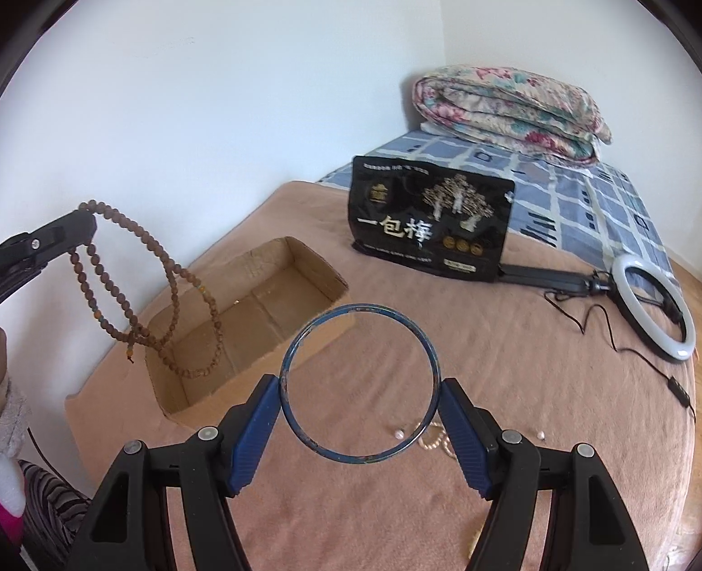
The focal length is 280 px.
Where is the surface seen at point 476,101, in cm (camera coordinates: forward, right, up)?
(76.5, 44.0, 67.2)

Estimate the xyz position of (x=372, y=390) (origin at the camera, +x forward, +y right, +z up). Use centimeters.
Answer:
(28.8, 2.4, -11.4)

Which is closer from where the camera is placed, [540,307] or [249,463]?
[249,463]

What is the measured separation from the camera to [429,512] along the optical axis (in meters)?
0.186

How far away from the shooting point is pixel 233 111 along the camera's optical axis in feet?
1.525

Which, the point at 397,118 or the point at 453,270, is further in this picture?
the point at 397,118

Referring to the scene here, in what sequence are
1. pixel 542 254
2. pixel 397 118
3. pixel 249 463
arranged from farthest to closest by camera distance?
pixel 397 118 > pixel 542 254 > pixel 249 463

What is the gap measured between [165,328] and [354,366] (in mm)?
281

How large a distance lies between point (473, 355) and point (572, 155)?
91.5cm

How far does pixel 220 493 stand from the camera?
51 mm

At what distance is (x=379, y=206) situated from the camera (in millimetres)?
398

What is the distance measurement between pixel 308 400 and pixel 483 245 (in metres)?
0.297

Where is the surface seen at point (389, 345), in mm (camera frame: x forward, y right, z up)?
(326, 46, -72)

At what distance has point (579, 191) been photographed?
1.958 ft

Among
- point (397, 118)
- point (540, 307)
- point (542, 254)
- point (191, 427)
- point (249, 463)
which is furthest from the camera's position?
point (397, 118)

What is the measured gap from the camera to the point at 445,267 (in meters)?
0.395

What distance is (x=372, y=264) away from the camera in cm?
43.1

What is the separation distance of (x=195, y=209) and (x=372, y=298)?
0.405 meters

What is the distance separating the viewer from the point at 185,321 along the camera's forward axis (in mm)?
360

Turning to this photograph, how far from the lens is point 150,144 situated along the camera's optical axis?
358mm

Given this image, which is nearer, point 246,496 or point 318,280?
point 246,496

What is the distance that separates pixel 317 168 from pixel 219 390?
2.130ft

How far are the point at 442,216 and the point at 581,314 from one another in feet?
0.859
